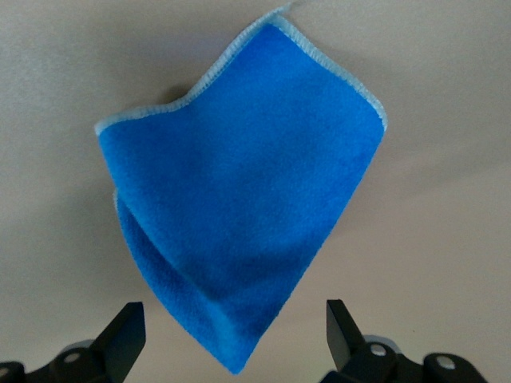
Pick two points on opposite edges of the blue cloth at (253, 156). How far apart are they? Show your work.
Actual size ~ 16.3 cm
Endpoints: (143, 275), (337, 66)
Size in pixels = sqrt((337 - 143)**2 + (275 - 66)**2) = 285 px
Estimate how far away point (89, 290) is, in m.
0.261
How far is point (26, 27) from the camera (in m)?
0.156
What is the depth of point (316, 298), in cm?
27.3
